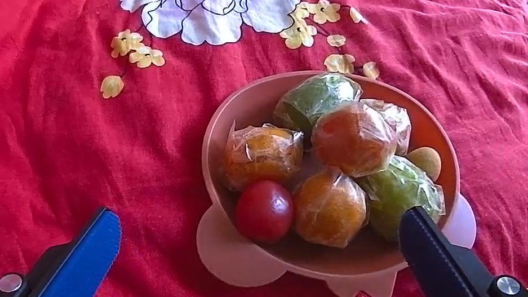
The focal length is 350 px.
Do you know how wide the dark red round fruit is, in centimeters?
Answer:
About 2.8 cm across.
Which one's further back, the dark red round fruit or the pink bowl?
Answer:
The pink bowl, by depth.
